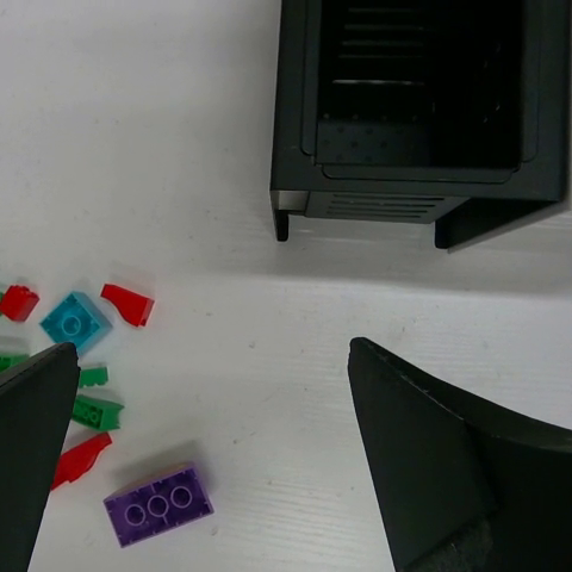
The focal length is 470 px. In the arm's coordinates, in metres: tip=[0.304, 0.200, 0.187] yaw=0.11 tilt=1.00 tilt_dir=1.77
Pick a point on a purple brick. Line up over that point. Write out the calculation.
Purple brick: pixel (169, 501)
Spot straight below the gripper: (256, 347)
Offset right in the image ≈ -0.054 m
Offset up in the image ≈ -0.096 m
Image right, in the arm's axes = (cos(yaw), sin(yaw)) = (cos(0.11), sin(0.11)) = (0.994, 0.110)
Image up, in the arm's axes = (-sin(yaw), cos(yaw)) = (-0.110, 0.994)
Move = offset right * image right + offset up * image up = -0.054 * (0.994, 0.110) + (-0.096) * (-0.110, 0.994) = (-0.043, -0.101) m
Target = tip + move = (0.304, 0.200) + (-0.043, -0.101) = (0.261, 0.099) m
Distance to move = sqrt((-0.043)^2 + (-0.101)^2) = 0.110 m
Lined up already (within 0.02 m)? 0.110 >= 0.02, so no
